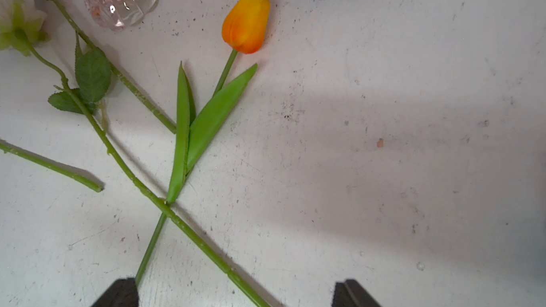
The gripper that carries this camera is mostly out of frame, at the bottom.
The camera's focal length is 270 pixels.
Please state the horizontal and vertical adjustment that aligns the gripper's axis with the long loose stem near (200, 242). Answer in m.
left: 0.032, down: 0.070
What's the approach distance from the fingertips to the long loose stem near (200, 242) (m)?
0.092
